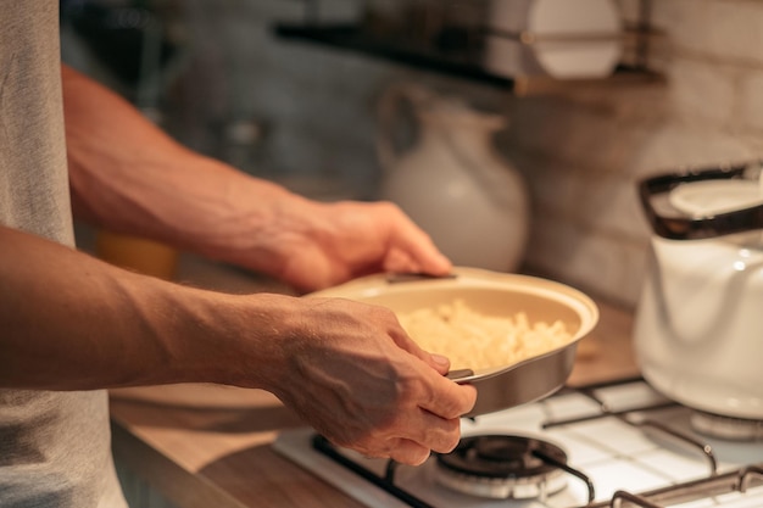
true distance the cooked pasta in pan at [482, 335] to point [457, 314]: 9 centimetres.
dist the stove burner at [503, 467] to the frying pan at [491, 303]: 20 centimetres.
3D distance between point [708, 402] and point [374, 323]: 38 centimetres.
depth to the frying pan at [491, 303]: 174 centimetres.
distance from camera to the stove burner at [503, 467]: 159 centimetres.
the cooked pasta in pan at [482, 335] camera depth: 162 centimetres.
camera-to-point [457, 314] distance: 171 centimetres.
